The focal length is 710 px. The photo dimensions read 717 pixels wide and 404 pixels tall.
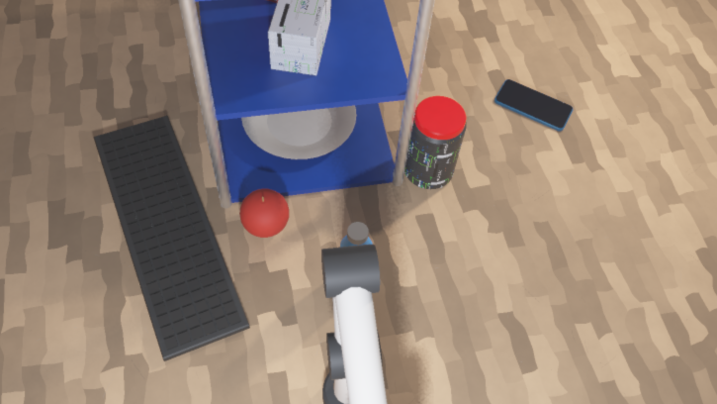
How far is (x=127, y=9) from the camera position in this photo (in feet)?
4.683

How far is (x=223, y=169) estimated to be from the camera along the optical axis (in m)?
1.099

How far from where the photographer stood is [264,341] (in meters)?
1.066

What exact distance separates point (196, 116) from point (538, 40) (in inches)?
27.68

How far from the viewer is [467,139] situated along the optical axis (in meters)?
1.292

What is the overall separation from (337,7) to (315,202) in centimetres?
32.2

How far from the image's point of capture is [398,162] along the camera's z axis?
3.847 feet

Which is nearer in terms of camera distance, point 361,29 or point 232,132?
point 361,29

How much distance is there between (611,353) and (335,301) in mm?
497

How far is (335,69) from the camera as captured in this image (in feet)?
3.472

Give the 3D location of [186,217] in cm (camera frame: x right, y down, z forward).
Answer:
(-27.7, 2.5, 115.5)

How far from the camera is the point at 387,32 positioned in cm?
110.7

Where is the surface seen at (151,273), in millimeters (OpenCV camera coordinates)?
(-316, 109, 1098)

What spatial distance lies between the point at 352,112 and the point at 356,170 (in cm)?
11.4

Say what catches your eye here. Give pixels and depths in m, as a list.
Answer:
- jar [435,142]: 1.113 m
- keyboard [169,239]: 1.132 m
- phone [533,105]: 1.334 m
- box [299,32]: 0.990 m

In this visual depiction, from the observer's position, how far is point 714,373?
107.1cm

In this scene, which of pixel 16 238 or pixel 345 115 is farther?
pixel 345 115

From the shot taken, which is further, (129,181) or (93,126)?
(93,126)
